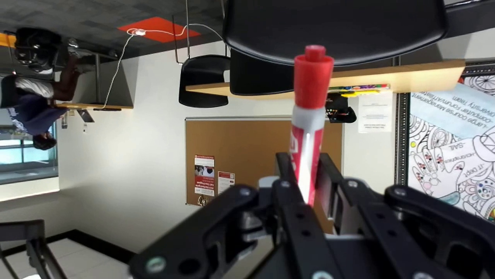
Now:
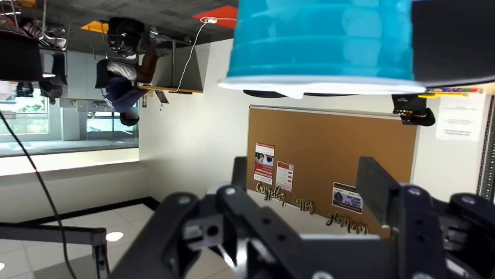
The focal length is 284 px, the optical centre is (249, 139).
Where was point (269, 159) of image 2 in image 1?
[209, 171]
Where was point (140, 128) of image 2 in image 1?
[59, 154]
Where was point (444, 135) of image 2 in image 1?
[364, 129]
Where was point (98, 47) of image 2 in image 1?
[3, 66]
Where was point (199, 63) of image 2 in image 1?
[127, 78]
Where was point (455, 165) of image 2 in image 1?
[375, 155]
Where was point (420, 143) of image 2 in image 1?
[346, 138]
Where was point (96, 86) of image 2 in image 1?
[2, 105]
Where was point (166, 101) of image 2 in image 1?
[91, 120]
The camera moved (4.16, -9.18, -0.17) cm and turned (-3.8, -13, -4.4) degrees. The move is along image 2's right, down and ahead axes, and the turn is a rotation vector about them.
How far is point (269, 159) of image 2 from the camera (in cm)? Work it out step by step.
In image 1: (209, 171)
Lens distortion: small
Corrected for the turn = (209, 171) rotated by (3.8, 13, 4.4) degrees = (272, 151)
Disparity in y = 151 - 159 = -8 px, too small to triangulate
Depth by eye ≈ 315.6 cm
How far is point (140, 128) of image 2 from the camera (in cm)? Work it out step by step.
In image 1: (59, 154)
Lens distortion: small
Corrected for the turn = (59, 154) rotated by (3.8, 13, 4.4) degrees = (141, 124)
Disparity in y = 124 - 128 = -4 px, too small to triangulate
Depth by eye ≈ 549.0 cm
